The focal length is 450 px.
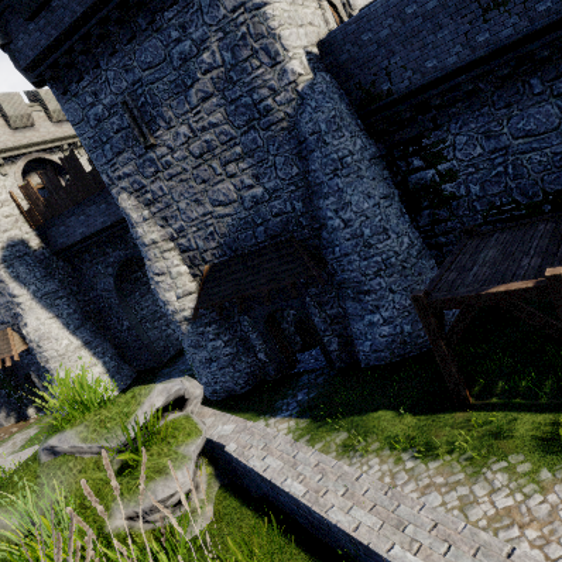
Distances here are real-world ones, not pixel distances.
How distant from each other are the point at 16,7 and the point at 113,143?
4868 mm

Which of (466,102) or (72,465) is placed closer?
(72,465)

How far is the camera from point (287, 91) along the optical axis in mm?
13349

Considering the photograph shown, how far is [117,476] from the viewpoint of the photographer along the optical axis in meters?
5.70

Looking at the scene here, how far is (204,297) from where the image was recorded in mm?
17841

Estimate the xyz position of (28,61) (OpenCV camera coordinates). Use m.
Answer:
(-8.72, -7.78, 16.94)

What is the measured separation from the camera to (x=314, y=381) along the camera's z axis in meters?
16.8

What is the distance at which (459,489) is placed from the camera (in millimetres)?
8976

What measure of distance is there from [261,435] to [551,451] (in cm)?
654

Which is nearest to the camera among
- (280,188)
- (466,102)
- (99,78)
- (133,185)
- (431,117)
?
(466,102)

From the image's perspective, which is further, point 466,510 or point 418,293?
point 418,293

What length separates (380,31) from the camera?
40.9 feet

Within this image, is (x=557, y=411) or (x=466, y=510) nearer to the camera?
(x=466, y=510)

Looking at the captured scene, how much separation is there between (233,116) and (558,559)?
45.1 feet

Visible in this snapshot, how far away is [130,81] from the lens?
52.2ft

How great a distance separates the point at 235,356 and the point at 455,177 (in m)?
11.2

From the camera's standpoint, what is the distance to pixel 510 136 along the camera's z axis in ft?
39.5

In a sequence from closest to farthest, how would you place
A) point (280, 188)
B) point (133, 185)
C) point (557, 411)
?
point (557, 411), point (280, 188), point (133, 185)

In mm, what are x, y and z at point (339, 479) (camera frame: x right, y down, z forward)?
(562, 1804, 4147)

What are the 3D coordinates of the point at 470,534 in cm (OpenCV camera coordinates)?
(131, 173, 300)

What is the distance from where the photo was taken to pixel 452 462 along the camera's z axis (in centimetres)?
978

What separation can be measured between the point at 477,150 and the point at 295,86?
18.8ft

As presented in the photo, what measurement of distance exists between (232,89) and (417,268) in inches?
317
